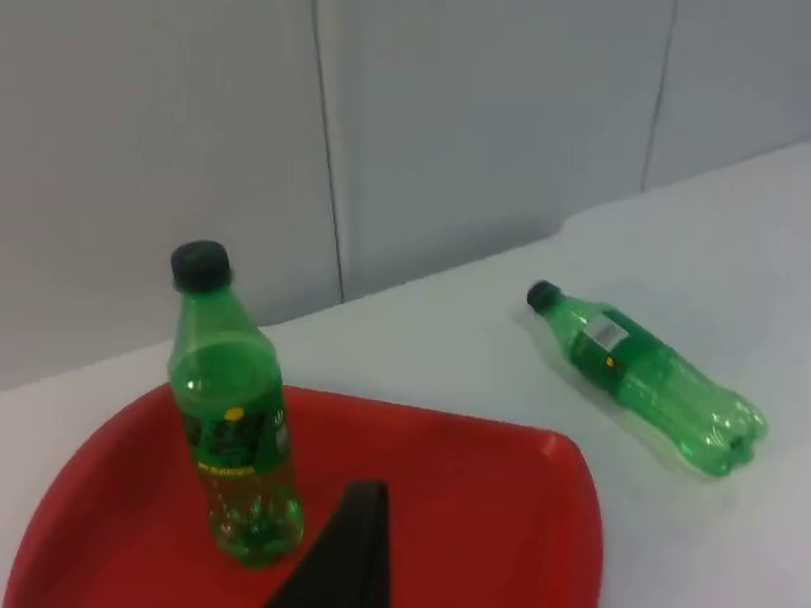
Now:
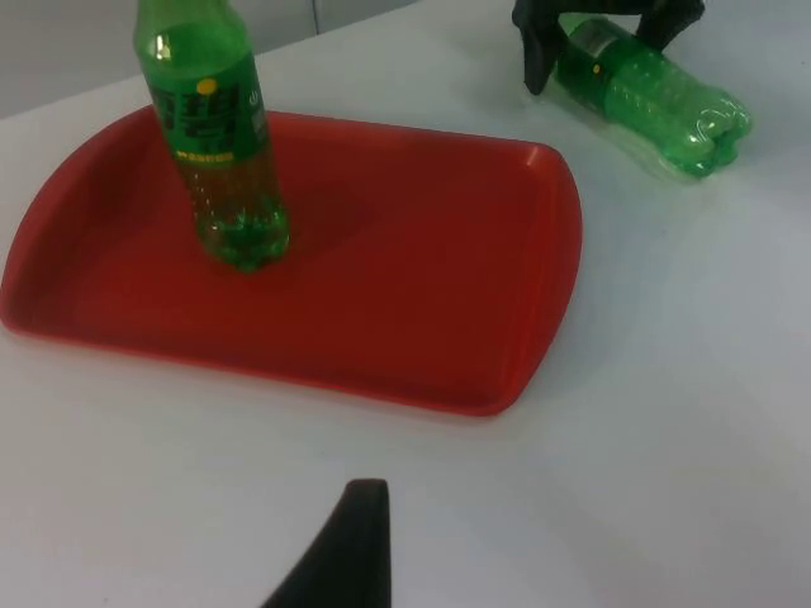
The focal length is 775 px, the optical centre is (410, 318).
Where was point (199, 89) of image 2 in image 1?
[227, 416]
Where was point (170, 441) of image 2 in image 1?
out of view
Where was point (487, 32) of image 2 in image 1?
[501, 304]
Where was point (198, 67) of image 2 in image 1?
[227, 397]
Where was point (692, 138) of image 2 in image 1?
[708, 441]
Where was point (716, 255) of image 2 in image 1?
[741, 567]
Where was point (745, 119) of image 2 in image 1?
[760, 423]
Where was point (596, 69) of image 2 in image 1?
[609, 361]
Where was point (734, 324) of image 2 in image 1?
out of view
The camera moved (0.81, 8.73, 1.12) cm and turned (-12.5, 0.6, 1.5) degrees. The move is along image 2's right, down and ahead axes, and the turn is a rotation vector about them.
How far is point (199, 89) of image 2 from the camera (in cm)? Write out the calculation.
Same point in image 1: (227, 416)
Lens distortion: small
Without the rotation = (227, 416) rotated by (12.5, -0.6, -1.5) degrees = (220, 251)
Disparity in y = 251 − 89 = 162 px
Pixels from centre = 251 − 318 = -67 px
Depth = (focal length × move down − pixels from centre × move ahead) ÷ disparity = (775 × 8.73 − (-67) × 1.12) ÷ 162 = (6765.75 − (-75.04)) ÷ 162 = 6840.79 ÷ 162 = 42.2 cm
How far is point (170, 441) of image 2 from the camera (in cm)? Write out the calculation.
Same point in image 1: out of view, so can't triangulate
Depth ≈ 45.8 cm
